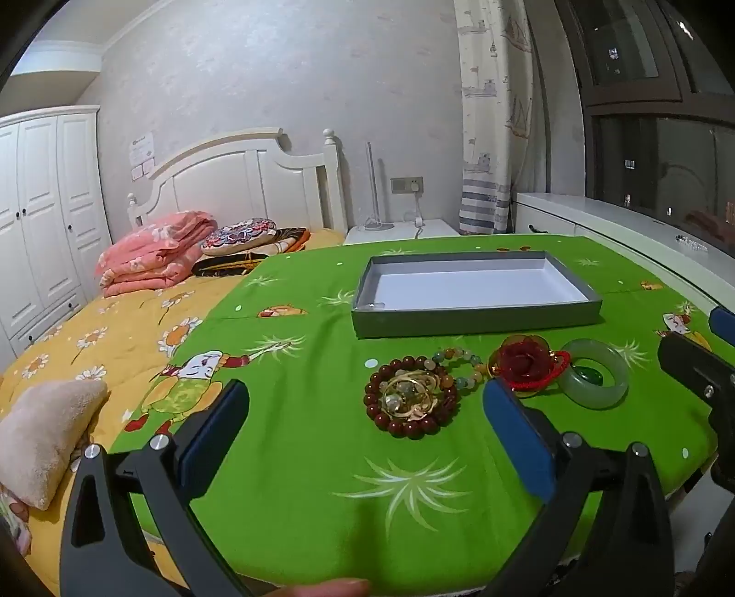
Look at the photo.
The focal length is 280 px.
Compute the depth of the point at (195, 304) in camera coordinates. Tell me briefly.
84.9 cm, roughly.

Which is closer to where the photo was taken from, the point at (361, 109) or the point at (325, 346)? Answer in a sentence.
The point at (325, 346) is closer.

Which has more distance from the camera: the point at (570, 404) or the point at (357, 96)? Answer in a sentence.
The point at (357, 96) is deeper.

